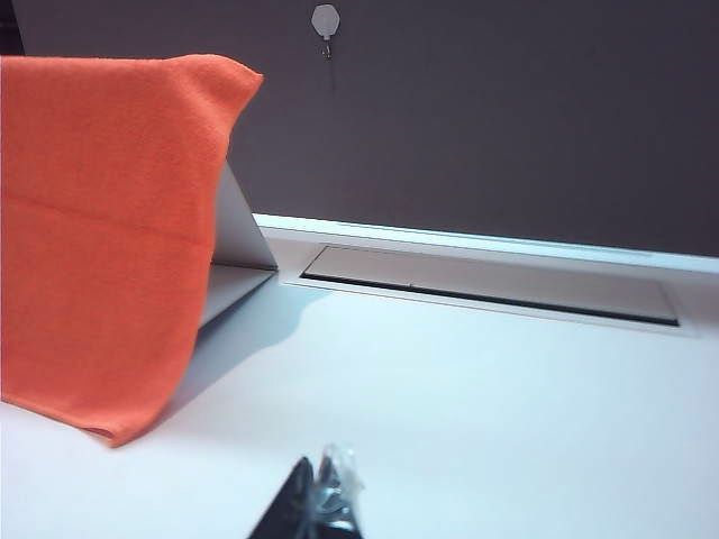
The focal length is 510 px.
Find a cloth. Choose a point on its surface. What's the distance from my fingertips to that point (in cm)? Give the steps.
Where the fingertips would meet: pixel (318, 466), depth ≈ 9.6 cm
Cloth: pixel (101, 225), depth ≈ 35.6 cm
Forward = object depth - fingertip depth = 35.6 - 9.6 = 26.0 cm
Right of the fingertips ≈ -17.4 cm
Down from the fingertips ≈ -6.7 cm
Distance = sqrt(forward^2 + right^2 + down^2) = sqrt(26.0^2 + (-17.4)^2 + (-6.7)^2) = 32.0 cm
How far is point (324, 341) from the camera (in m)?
0.438
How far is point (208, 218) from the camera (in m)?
0.353
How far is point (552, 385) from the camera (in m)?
0.387
